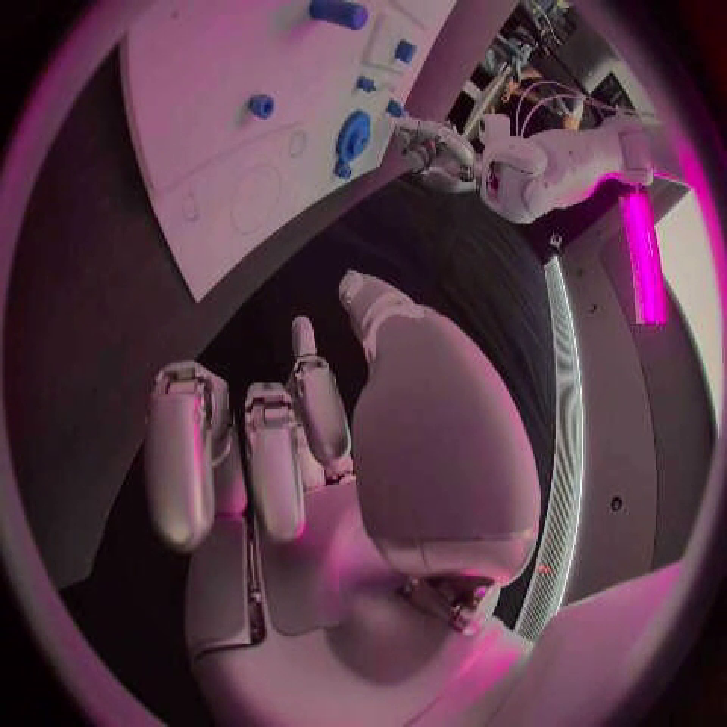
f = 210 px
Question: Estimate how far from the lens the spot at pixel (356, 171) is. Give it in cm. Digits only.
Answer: 29.5

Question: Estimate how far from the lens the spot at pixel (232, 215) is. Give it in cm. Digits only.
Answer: 14.9

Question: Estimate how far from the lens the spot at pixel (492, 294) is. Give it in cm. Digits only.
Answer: 122.6

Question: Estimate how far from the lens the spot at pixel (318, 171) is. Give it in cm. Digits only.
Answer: 21.6

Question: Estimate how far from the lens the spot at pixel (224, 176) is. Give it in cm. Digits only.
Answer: 11.5

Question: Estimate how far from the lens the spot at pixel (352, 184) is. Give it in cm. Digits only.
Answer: 32.5

